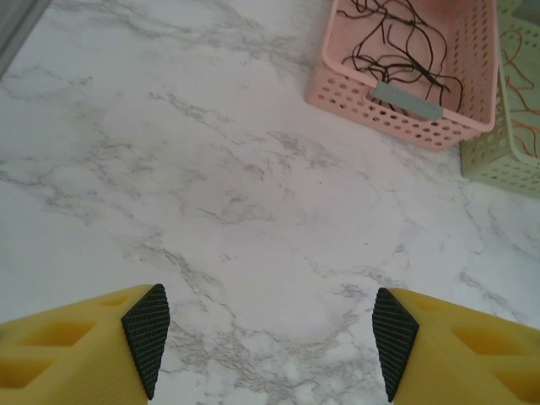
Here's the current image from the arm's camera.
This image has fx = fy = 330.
How would you describe where the pink basket at (340, 90) is, relative to the fingers, on all three gripper axes? Tell me briefly. Travel 2.9 in to the right, 0.1 in up and 12.4 in forward.
Would the hand remain short of the green basket at (499, 158) following a 6.1 in forward move along its axis? Yes.
how far left-right is the green basket at (499, 158) relative to the hand
Tell me briefly. 10.2 in to the right, roughly.
